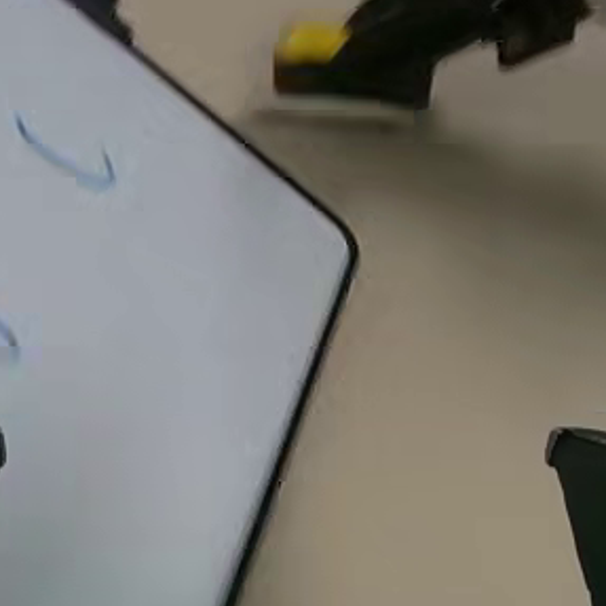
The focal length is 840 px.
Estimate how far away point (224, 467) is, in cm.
21.0
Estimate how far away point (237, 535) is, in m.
0.202
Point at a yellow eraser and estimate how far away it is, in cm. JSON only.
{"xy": [311, 41], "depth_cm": 34.7}
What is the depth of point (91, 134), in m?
0.248
